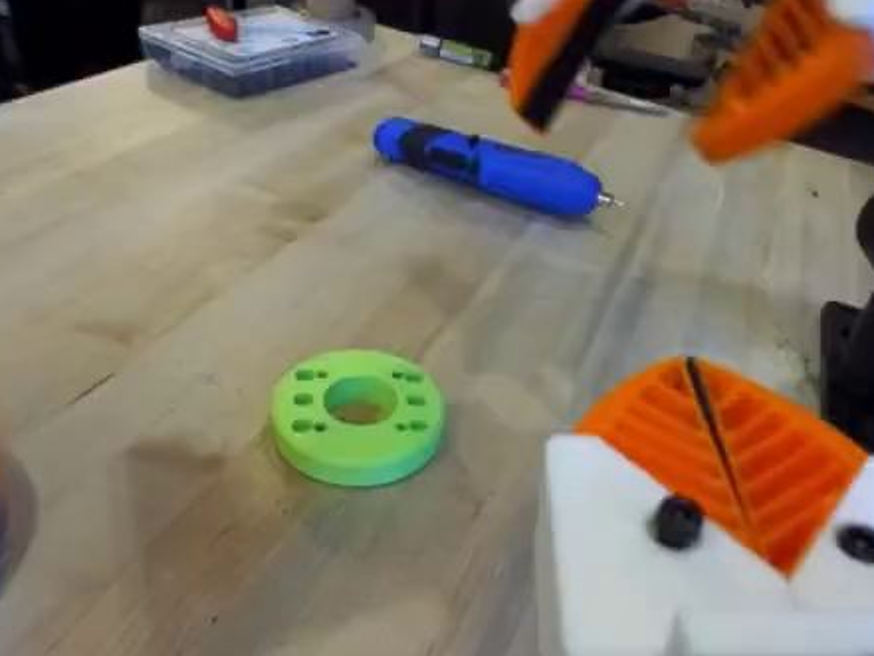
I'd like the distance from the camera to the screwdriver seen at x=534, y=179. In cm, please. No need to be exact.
approx. 60 centimetres
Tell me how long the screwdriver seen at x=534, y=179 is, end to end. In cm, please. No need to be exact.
approx. 22 centimetres
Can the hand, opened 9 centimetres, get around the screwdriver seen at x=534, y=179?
yes
